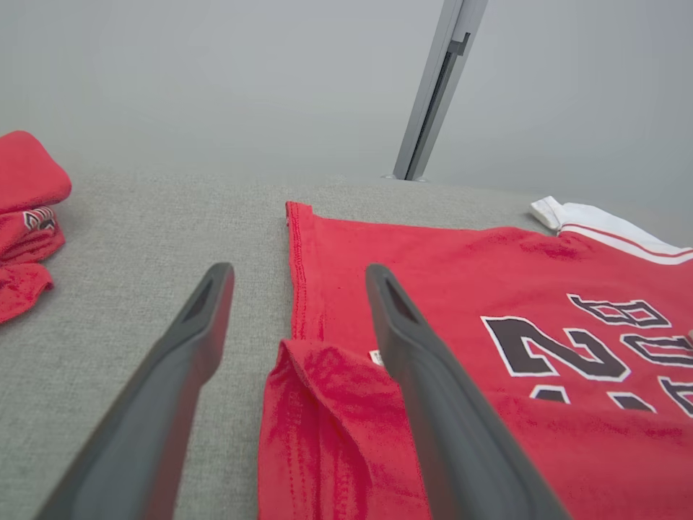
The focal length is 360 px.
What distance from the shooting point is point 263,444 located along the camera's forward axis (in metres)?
0.139

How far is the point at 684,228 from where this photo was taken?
442mm

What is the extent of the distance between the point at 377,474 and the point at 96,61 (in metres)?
0.697

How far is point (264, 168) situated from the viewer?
683 mm

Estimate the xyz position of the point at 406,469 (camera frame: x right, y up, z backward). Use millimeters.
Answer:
(25, -88, -153)

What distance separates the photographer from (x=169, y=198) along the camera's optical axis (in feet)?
0.967

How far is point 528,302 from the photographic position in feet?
0.856

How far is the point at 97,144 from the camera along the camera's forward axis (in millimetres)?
606

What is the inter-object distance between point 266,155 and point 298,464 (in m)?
0.612

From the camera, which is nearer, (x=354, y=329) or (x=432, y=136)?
(x=354, y=329)

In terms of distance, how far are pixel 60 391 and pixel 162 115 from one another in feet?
1.889

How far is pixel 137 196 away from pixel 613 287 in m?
0.395

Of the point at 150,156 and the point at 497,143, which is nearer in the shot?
the point at 150,156

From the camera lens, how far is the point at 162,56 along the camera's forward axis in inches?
21.03

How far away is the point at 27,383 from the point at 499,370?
0.245 metres

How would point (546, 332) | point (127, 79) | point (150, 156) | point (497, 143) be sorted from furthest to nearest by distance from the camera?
point (497, 143), point (150, 156), point (127, 79), point (546, 332)

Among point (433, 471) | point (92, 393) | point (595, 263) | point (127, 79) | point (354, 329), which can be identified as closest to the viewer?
point (433, 471)

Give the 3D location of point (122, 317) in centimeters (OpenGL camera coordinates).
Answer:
(-12.7, -3.3, -18.9)

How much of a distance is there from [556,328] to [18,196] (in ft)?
1.160

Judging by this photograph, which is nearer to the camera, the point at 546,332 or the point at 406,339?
the point at 406,339

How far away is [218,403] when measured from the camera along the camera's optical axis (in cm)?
16.5

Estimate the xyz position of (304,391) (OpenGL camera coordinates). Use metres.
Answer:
(-0.018, -0.058, -0.156)

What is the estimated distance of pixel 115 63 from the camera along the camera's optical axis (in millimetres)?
529
